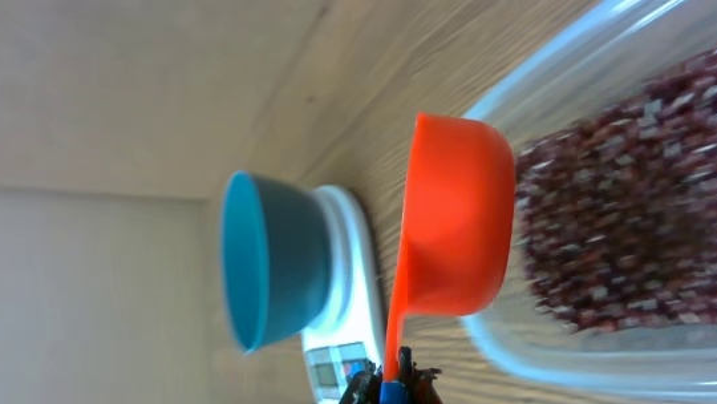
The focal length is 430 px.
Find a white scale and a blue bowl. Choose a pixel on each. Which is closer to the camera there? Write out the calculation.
White scale: pixel (344, 334), depth: about 40.2 cm
Blue bowl: pixel (276, 253), depth: about 33.7 cm
Depths: 33.7 < 40.2
Closer to the camera: blue bowl
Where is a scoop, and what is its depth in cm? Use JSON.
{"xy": [458, 181], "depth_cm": 10.8}
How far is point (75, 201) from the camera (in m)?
0.93
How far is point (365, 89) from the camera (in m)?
0.41
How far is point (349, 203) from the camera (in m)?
0.40
